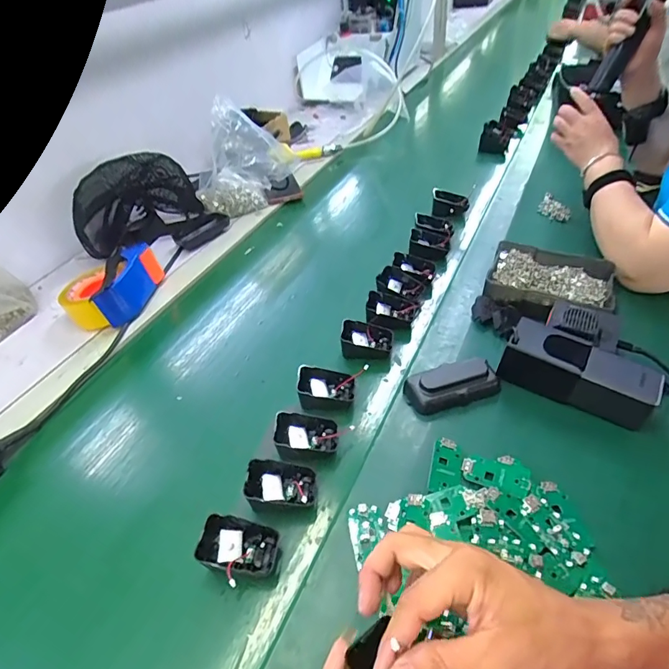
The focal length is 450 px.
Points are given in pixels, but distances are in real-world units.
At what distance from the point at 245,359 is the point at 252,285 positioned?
172 millimetres

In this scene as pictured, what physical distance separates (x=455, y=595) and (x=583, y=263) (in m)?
0.56

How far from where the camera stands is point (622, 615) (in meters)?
0.26

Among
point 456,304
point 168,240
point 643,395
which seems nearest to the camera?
point 643,395

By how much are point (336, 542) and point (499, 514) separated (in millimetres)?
153

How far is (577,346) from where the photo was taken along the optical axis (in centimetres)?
50.9

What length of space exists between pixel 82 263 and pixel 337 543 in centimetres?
71.9

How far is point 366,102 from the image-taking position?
4.488ft

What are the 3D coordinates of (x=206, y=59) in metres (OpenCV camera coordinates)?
(-0.340, -0.732, 1.191)

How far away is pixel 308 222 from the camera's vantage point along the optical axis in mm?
925

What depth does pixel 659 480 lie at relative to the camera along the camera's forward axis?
454mm

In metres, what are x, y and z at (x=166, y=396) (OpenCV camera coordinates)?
(-0.216, 0.080, 0.577)

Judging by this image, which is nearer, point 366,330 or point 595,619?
point 595,619

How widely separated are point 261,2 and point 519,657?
1362mm

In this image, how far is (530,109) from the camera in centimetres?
131.3

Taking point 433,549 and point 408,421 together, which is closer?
point 433,549

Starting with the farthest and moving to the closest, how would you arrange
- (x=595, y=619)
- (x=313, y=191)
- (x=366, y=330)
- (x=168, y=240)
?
(x=313, y=191)
(x=168, y=240)
(x=366, y=330)
(x=595, y=619)

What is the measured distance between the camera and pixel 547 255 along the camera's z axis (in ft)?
2.19

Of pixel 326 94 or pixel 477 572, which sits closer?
pixel 477 572

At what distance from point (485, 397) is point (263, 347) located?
30.3 centimetres

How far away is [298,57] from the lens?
1362mm

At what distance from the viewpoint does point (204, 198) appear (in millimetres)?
926

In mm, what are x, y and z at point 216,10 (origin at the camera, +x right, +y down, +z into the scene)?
(-291, -800, 1108)
